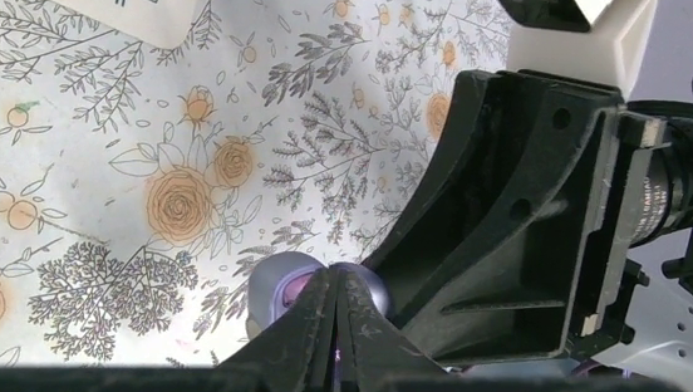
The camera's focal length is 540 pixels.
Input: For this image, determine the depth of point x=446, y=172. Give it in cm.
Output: 21.9 cm
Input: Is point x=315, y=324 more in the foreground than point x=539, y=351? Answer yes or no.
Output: yes
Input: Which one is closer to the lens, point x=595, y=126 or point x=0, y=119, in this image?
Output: point x=595, y=126
